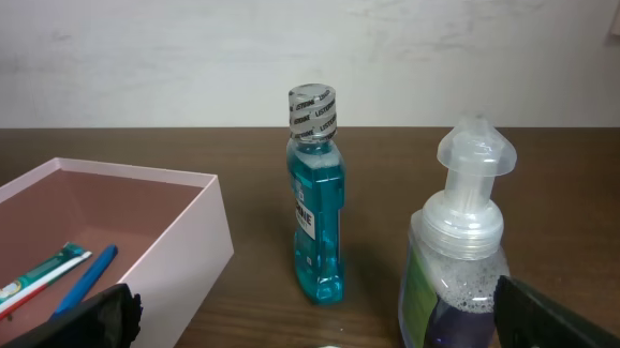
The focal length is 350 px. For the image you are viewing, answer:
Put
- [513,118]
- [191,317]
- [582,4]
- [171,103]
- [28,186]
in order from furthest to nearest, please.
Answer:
[171,103]
[513,118]
[582,4]
[28,186]
[191,317]

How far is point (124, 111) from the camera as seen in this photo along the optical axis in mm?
665

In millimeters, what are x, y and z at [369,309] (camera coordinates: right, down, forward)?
(49, 112, 288)

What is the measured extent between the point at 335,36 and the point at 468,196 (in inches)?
17.35

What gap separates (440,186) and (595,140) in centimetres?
29.8

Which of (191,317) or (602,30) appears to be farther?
(602,30)

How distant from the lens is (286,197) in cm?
43.9

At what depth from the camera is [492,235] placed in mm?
176

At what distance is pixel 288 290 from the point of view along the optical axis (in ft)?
1.01

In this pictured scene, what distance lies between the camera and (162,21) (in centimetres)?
56.7

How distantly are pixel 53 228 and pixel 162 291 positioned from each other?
0.21 meters

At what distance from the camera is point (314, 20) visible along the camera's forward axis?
541mm

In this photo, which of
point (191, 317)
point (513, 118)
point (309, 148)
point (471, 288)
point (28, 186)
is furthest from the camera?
point (513, 118)

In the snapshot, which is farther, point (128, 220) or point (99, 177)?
point (128, 220)

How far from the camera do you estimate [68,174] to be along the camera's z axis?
1.133 ft

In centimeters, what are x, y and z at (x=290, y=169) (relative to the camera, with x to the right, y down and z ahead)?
(-1.4, -0.3, 25.1)

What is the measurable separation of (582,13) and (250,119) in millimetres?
531

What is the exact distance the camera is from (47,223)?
1.149 feet

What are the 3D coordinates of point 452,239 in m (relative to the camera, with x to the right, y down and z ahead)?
(0.073, 0.033, 0.179)

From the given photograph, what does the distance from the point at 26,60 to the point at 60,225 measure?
0.46 metres

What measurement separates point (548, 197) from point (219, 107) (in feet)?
1.72

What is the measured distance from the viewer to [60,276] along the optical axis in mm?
326

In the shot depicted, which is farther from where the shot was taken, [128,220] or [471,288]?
[128,220]
